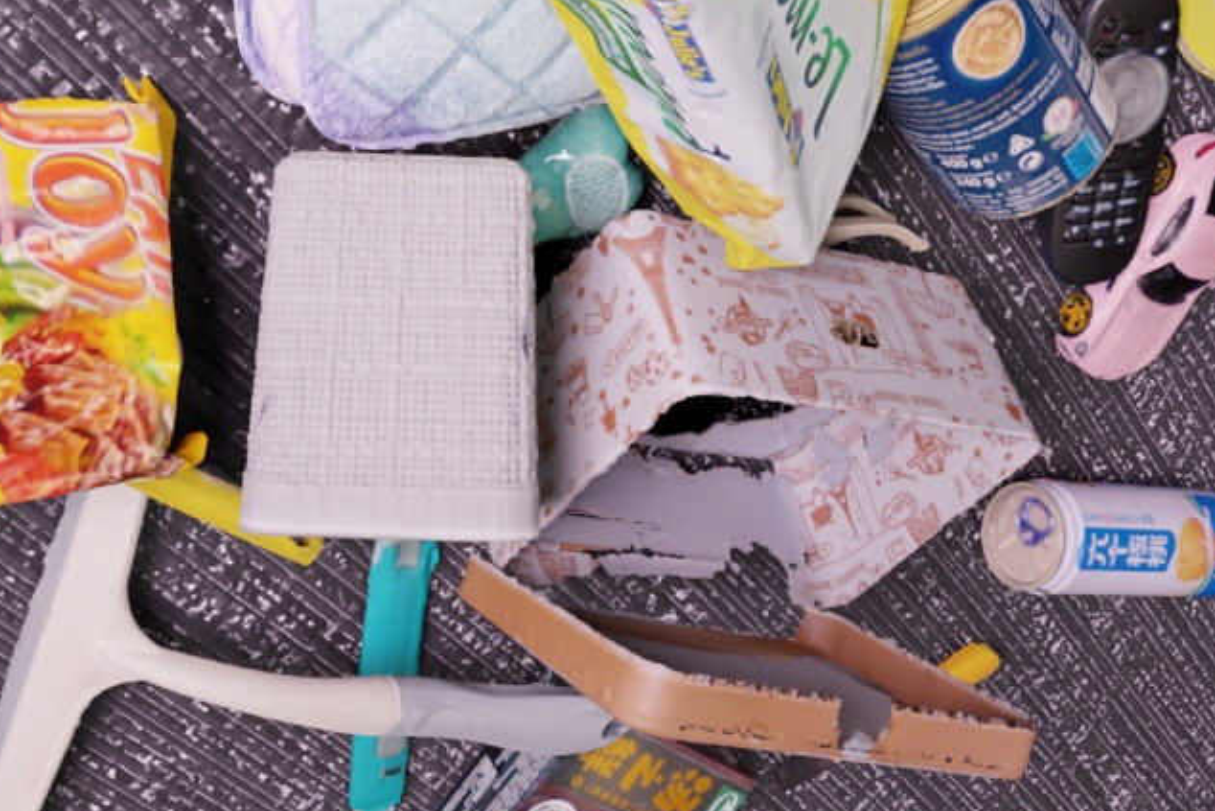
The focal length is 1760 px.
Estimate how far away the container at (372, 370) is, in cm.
55.7
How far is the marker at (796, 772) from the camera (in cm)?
84.6
